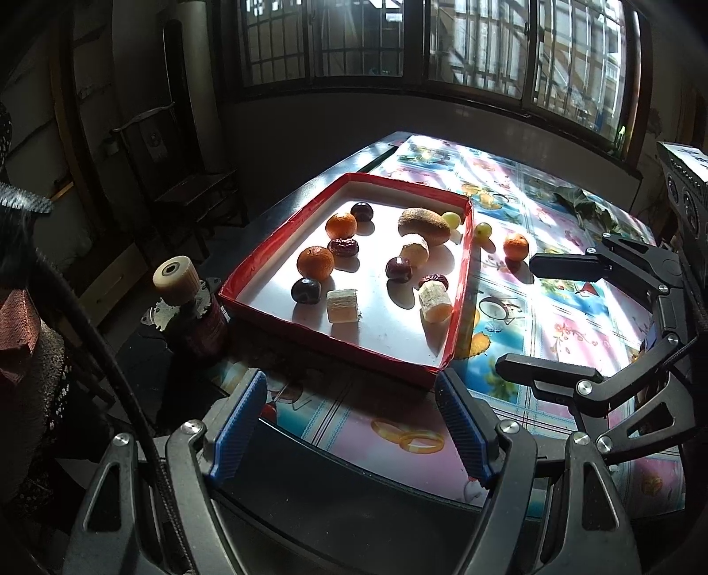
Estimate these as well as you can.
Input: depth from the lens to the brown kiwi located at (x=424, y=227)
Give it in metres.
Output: 0.290 m
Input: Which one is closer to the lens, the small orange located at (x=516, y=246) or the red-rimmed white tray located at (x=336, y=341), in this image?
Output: The red-rimmed white tray
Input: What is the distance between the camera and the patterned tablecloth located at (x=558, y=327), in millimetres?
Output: 230 mm
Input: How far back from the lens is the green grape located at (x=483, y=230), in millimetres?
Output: 323 mm
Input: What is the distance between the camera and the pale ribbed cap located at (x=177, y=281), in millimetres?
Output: 158 mm
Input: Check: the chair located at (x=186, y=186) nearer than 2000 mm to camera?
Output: Yes
